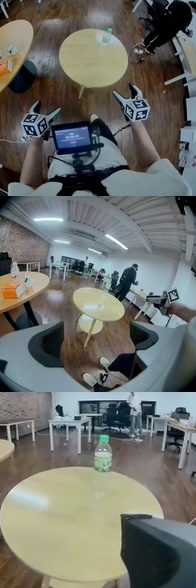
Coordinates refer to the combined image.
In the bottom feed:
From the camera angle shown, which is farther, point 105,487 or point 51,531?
point 105,487

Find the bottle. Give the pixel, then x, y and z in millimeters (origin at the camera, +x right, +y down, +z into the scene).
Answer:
[103, 453], at (21, -124, 483)

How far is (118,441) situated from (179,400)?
3.173 metres

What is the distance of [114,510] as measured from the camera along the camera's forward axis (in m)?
0.527

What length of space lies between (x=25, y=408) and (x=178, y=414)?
4869 millimetres

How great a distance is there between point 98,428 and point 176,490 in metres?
4.748

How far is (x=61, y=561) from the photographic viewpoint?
1.113 feet

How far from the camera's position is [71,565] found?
0.337m

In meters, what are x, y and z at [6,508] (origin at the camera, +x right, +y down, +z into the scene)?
(-0.316, 0.083, 0.446)

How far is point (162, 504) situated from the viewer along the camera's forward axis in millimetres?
1790

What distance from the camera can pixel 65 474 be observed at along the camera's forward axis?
0.718 metres

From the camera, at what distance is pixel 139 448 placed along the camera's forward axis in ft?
12.226

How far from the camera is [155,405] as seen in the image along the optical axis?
5.103 m

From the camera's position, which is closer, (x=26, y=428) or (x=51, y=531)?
(x=51, y=531)

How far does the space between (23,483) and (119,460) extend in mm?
2520

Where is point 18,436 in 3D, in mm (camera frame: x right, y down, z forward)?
(-2639, -1715, 3963)

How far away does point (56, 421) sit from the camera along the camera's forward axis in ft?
9.152

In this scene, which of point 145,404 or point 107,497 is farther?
point 145,404
